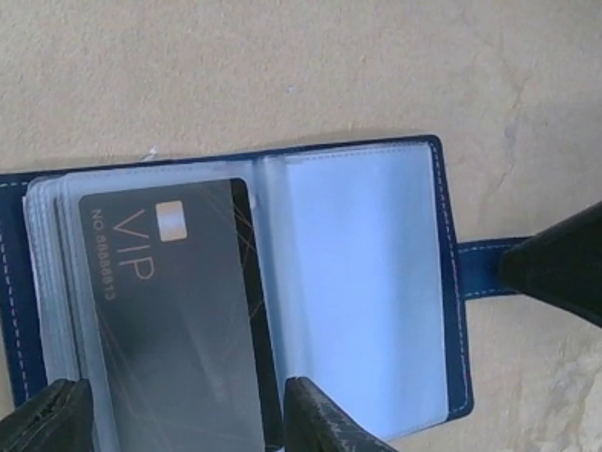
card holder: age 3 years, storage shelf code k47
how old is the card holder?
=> the card holder is 3 years old.
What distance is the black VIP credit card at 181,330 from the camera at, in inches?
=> 7 in
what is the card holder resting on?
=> the card holder is lying on a beige, worn-looking surface.
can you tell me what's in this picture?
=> an open blue card holder with clear plastic sleeves and a dark vip card inside lies on a beige surface, with dark gripper parts at the edges.
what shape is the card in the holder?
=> a rounded rectangle
